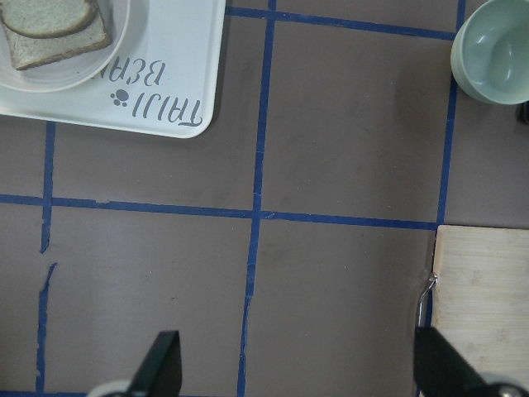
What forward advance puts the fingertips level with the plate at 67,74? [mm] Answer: 296 millimetres.
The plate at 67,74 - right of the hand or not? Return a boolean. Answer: False
